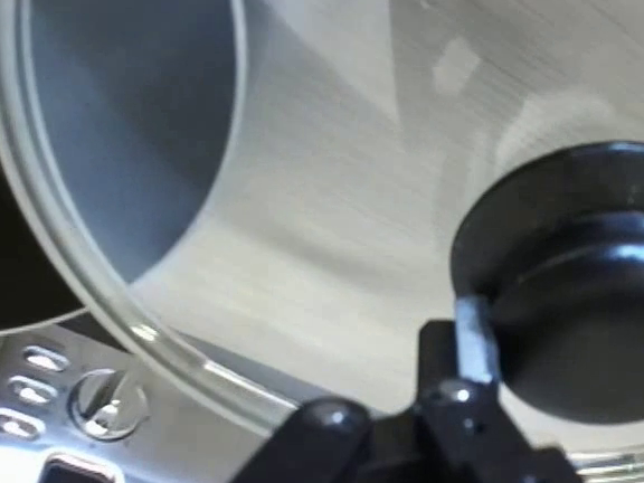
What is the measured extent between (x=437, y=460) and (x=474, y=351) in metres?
0.031

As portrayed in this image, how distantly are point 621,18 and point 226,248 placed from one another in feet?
0.660

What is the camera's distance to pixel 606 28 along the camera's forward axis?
280 millimetres

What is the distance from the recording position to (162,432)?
42.7cm

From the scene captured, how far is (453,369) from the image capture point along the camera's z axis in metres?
0.141

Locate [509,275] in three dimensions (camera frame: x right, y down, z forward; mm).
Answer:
(35, 6, 151)

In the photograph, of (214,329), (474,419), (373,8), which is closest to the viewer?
(474,419)

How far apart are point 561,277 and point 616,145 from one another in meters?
0.027

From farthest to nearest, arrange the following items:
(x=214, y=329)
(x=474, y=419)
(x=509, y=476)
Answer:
(x=214, y=329) > (x=474, y=419) > (x=509, y=476)

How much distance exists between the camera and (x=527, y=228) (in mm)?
153

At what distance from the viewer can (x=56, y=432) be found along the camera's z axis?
415 mm

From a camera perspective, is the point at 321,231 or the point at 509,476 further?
the point at 321,231

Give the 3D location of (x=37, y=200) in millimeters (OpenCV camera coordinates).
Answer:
(-64, -9, 201)

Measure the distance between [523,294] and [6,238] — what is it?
263 mm

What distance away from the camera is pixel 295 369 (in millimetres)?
445

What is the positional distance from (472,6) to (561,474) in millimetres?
219

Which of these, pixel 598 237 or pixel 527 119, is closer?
pixel 598 237

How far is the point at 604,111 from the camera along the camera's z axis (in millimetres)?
304

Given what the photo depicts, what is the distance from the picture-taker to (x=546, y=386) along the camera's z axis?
0.151 m

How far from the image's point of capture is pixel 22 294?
33.9 cm

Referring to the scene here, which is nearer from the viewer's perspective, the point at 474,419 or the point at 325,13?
the point at 474,419

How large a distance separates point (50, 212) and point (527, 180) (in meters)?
0.113

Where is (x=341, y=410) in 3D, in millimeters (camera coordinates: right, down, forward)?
(3, 24, 118)
